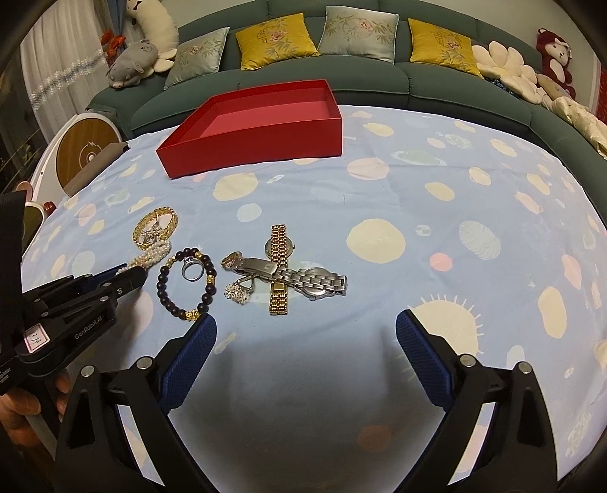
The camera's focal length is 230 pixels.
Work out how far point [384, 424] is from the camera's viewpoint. Around 9.9 cm.
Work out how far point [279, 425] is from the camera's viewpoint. Around 10.6 cm.
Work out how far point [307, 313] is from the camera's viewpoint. Around 15.1 cm.
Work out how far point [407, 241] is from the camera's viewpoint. Around 17.8 cm.
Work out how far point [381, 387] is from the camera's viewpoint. Around 11.4 cm.
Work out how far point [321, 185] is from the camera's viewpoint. Around 23.3 cm.
